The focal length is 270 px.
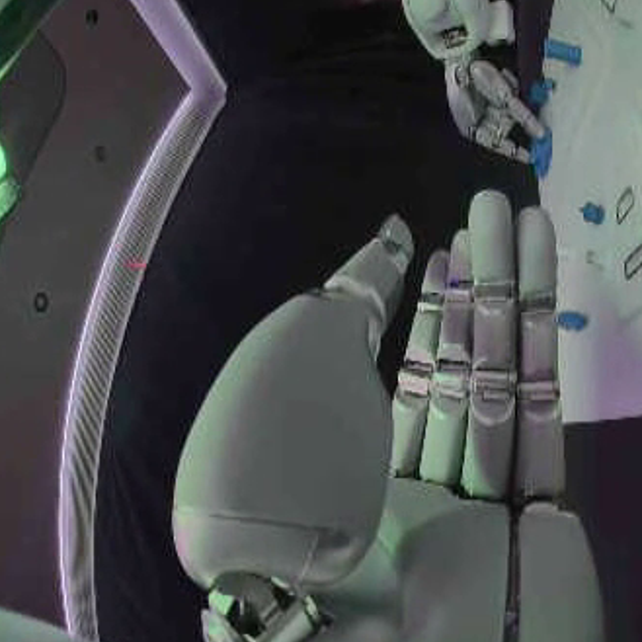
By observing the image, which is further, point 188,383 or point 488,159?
point 188,383

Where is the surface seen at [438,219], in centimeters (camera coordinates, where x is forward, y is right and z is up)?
(65.1, 30.8, 22.1)

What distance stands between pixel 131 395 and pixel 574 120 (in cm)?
136.9

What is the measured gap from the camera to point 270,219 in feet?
2.894

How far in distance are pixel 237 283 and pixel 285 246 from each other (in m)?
0.190

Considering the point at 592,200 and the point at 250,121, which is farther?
the point at 250,121

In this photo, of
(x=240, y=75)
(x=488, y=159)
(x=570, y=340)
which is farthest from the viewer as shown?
(x=240, y=75)

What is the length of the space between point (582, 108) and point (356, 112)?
0.886 m

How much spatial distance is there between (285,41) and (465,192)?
1.172 m

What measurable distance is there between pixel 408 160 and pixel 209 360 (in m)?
0.795

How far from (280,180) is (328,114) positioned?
11.65 inches

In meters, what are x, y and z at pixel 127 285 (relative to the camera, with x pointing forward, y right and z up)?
(1.091, -0.911, 0.127)

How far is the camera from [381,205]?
0.729m

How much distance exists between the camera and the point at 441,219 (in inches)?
25.44

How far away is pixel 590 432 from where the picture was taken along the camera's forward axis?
127mm

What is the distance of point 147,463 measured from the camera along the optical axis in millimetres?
838

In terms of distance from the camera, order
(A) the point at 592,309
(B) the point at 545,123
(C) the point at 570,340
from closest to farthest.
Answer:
(A) the point at 592,309 → (C) the point at 570,340 → (B) the point at 545,123

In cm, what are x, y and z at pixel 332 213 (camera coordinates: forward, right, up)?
(78.6, 3.1, 25.9)

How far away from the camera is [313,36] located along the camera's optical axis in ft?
3.449

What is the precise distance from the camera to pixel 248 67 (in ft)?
4.227

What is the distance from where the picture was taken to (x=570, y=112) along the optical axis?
161 mm

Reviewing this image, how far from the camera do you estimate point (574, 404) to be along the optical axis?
15.9cm

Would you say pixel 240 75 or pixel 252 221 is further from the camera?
pixel 240 75
